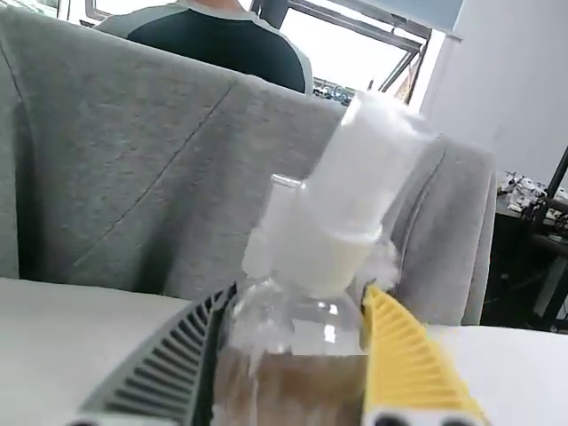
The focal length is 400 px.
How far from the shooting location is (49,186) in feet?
1.018

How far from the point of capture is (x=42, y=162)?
0.303 meters

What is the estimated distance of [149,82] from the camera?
0.973 feet

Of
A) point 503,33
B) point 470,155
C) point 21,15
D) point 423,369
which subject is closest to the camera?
point 423,369

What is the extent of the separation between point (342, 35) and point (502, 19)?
2.781 ft

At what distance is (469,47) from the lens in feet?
6.845

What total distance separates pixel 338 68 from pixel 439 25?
54.6 cm

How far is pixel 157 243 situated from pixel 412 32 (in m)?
2.057

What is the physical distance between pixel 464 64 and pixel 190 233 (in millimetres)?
2208

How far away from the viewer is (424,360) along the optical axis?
0.089m

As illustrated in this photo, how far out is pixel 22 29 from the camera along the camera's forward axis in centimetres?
26.7

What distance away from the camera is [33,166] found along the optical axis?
30.2 cm

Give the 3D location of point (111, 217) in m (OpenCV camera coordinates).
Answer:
(-0.134, 0.007, 0.327)

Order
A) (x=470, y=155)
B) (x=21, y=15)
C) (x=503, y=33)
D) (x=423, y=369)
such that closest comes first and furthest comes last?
(x=423, y=369) → (x=21, y=15) → (x=470, y=155) → (x=503, y=33)

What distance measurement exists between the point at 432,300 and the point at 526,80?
2276mm

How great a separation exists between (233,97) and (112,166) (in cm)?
10.9

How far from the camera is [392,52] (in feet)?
6.625

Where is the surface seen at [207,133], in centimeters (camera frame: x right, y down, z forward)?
(-5.4, -5.9, 31.4)

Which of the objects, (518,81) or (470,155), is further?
(518,81)

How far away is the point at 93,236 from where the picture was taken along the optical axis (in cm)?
33.2

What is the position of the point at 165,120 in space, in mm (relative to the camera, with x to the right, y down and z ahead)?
(-85, -68, 308)

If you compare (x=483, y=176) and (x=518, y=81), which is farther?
(x=518, y=81)

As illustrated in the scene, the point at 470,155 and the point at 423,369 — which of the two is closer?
the point at 423,369
